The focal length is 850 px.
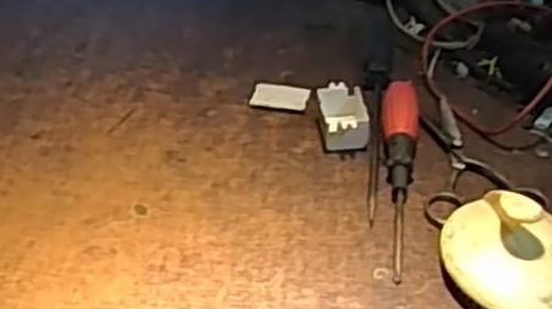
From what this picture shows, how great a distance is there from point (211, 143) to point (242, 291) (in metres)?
0.142

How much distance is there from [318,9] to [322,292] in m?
0.341

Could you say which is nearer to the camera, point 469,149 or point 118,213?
point 118,213

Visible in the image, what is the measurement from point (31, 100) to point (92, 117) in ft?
0.174

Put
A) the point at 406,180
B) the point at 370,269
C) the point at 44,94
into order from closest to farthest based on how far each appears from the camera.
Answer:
the point at 370,269 → the point at 406,180 → the point at 44,94

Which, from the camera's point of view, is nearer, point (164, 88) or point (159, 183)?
point (159, 183)

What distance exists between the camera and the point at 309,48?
66.8cm

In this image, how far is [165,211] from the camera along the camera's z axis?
1.666 ft

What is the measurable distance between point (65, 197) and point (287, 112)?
0.533 feet

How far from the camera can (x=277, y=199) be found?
51.6cm

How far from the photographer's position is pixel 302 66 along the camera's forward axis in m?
0.641

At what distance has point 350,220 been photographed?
0.499 meters

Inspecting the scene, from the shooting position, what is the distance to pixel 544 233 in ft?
1.512

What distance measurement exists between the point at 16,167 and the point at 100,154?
0.053 metres

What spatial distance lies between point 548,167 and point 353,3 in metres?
0.269

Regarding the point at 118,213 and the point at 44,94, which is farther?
the point at 44,94

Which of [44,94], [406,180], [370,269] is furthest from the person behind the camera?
[44,94]

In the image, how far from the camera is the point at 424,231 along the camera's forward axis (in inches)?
19.26

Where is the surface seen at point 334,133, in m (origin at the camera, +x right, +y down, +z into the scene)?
(0.038, -0.013, 0.549)

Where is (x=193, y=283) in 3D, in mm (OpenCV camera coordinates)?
(-44, 70, 456)

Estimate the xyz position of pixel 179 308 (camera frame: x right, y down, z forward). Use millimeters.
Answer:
(-51, 81, 442)

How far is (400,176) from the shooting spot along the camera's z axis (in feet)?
1.704

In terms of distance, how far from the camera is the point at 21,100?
1.993 ft
